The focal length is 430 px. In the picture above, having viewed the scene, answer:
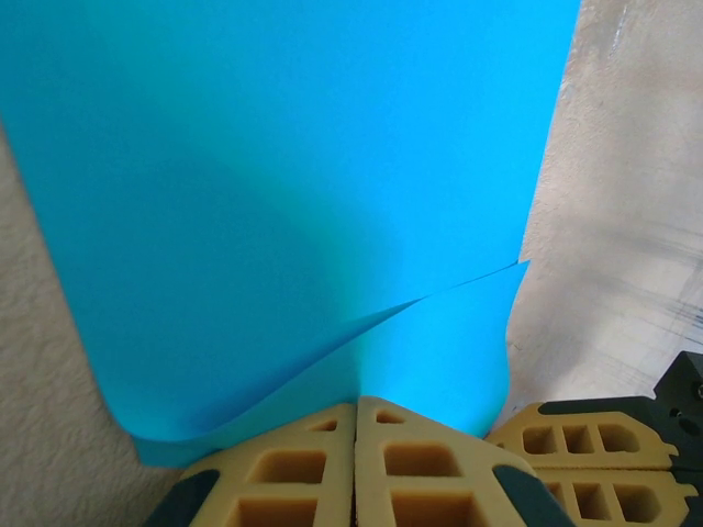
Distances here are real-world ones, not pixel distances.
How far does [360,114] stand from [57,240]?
4.4cm

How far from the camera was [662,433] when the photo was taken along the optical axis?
0.13 m

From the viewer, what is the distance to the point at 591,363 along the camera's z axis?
0.23 metres

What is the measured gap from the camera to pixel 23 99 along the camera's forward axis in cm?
3.9

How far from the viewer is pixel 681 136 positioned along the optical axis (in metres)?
0.19

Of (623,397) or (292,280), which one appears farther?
(623,397)

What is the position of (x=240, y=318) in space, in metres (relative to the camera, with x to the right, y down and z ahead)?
(-0.016, 0.009, 0.064)

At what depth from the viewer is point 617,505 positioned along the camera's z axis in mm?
120

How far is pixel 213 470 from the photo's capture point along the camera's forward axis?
6.4 cm

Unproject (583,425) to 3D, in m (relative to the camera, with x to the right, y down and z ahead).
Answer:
(0.079, 0.055, 0.142)

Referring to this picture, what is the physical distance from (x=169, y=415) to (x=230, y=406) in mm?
10

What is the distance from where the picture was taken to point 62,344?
0.160 ft

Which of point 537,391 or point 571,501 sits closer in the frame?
point 571,501

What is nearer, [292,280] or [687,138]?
[292,280]

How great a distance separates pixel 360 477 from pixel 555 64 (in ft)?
0.31

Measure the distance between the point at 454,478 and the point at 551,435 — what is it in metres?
0.10

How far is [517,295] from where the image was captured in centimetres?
13.2

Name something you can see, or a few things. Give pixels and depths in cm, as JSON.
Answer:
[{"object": "paper", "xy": [287, 165], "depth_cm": 6.0}]
